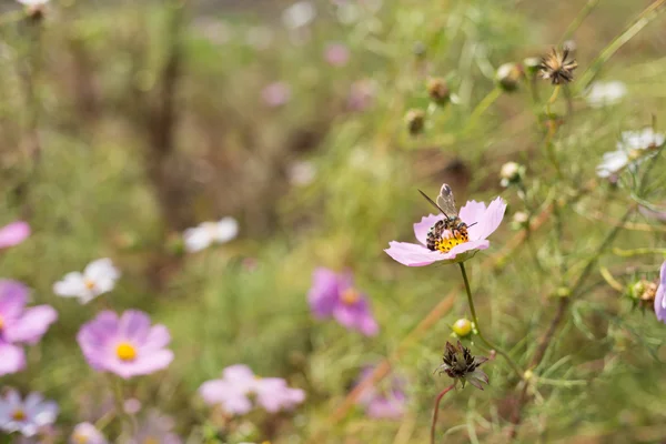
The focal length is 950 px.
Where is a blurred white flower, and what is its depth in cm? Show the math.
Pixel: (89, 281)
Opposite edges: (56, 293), (119, 271)
Size in the image = √((119 − 56)² + (293 − 271)²) = 67 px
Actual size ≈ 4.9 cm
Distance from the camera = focal length × actual size / size in the image = 950 × 4.9 / 67 = 69.5 cm
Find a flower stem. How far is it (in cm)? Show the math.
Pixel: (478, 326)
Opposite edges: (458, 263), (521, 379)
Size in the image = √((521 − 458)² + (379 − 263)²) = 132 px
Actual size ≈ 7.0 cm
Distance from the camera = focal length × actual size / size in the image = 950 × 7.0 / 132 = 50.4 cm
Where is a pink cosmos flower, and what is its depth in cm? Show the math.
Pixel: (462, 246)
Opposite edges: (394, 259), (505, 209)
Size in the image = √((505 − 394)² + (259 − 209)²) = 122 px
Actual size ≈ 5.7 cm
Distance from the camera = focal length × actual size / size in the image = 950 × 5.7 / 122 = 44.4 cm
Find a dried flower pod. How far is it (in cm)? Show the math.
Pixel: (463, 365)
Opposite edges: (444, 351), (486, 383)
Size in the image = √((486 − 444)² + (383 − 351)²) = 53 px
Actual size ≈ 2.5 cm
Distance from the camera = focal length × actual size / size in the image = 950 × 2.5 / 53 = 44.8 cm
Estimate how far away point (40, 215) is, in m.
0.898
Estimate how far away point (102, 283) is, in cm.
68.8
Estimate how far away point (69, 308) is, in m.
0.910
